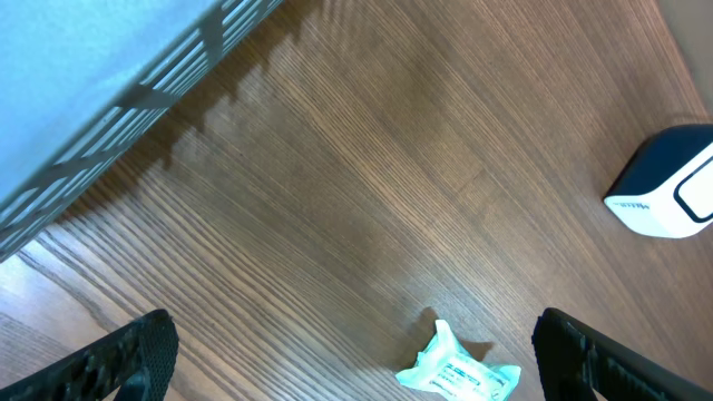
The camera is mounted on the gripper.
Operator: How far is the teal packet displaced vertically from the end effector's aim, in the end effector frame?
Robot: 9.2 inches down.
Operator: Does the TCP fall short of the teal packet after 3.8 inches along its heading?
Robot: Yes.
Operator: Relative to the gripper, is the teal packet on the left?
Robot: No.
